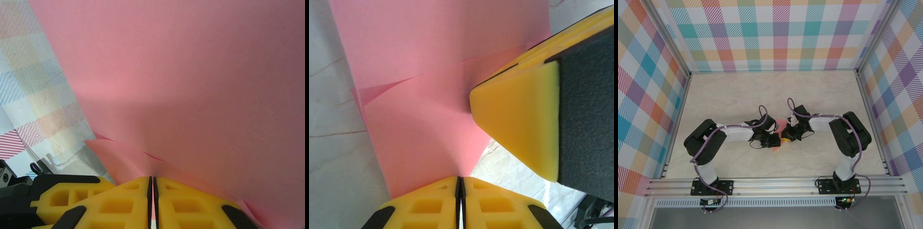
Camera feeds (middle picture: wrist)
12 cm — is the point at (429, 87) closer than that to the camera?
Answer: yes
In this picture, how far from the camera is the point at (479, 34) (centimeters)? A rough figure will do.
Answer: 8 cm
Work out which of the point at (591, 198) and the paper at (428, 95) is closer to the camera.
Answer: the paper at (428, 95)
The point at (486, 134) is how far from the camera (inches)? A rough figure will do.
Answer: 4 in
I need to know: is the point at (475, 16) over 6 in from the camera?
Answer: no
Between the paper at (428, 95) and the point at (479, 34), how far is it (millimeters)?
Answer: 32 mm
